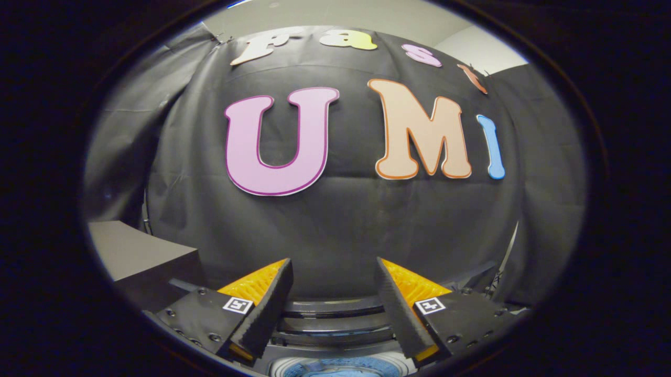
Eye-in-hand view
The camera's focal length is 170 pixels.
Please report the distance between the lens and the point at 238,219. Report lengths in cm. It's roughly 31.4 cm from the lens.
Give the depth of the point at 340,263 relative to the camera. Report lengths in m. 0.337 m or so.
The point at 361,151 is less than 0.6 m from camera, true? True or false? True
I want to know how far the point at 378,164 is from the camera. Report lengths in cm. 33.2 cm or so.
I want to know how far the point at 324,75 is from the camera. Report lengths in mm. About 321 mm.
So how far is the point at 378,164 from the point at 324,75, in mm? Roughly 291 mm in a straight line.
